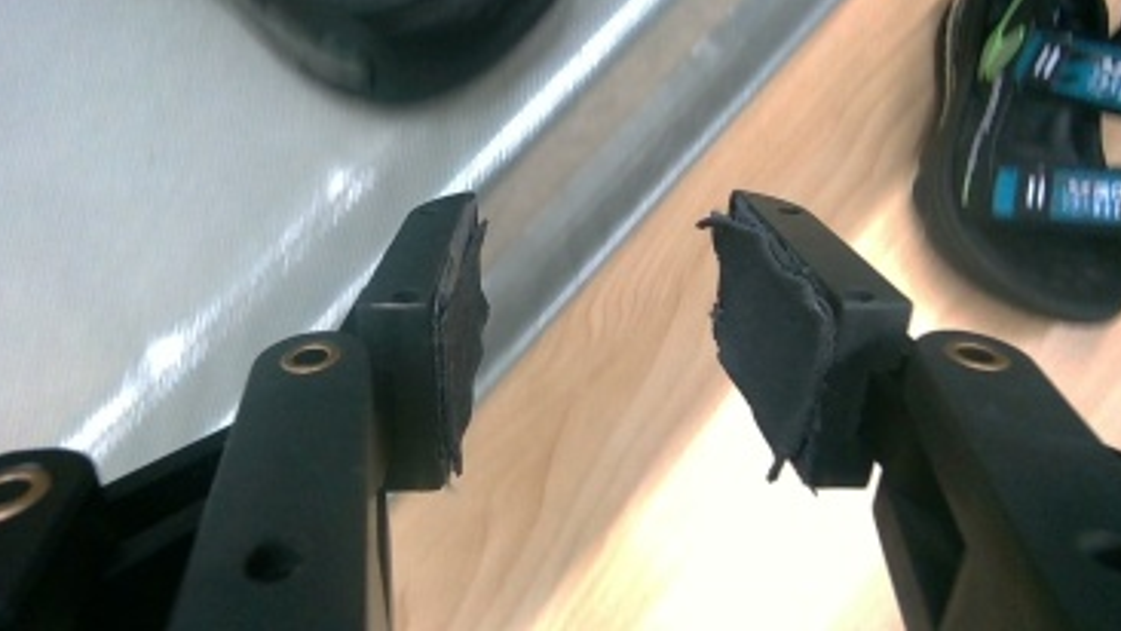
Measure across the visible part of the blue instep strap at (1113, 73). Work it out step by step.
Real size: about 2.2 cm
Opposite edges: (1106, 107), (1120, 48)
Size in pixels = sqrt((1120 - 1106)^2 + (107 - 48)^2) = 61 px
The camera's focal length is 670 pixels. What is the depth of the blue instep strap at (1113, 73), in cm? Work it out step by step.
Distance = focal length * real size / size in pixels = 670 * 2.2 / 61 = 24.2 cm
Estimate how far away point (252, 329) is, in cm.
13.8
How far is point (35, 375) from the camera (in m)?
0.143
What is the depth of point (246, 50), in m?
0.159
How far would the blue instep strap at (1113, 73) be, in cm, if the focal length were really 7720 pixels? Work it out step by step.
Distance = focal length * real size / size in pixels = 7720 * 2.2 / 61 = 278.4 cm
